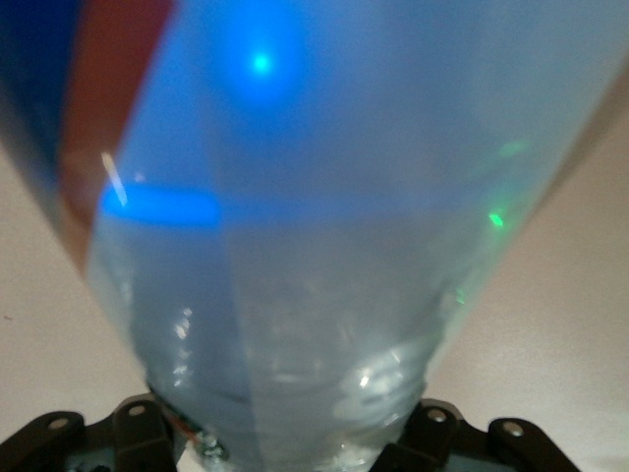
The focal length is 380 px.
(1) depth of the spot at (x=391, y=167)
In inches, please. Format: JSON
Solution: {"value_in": 4.3}
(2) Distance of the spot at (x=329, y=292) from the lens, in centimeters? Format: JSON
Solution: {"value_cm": 14.3}
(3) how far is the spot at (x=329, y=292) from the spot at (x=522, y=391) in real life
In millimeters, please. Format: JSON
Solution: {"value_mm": 188}
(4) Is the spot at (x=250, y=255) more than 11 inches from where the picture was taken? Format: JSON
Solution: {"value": false}
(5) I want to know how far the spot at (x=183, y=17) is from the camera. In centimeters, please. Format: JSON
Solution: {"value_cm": 7.3}
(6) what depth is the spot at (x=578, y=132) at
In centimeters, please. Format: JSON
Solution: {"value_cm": 10.8}
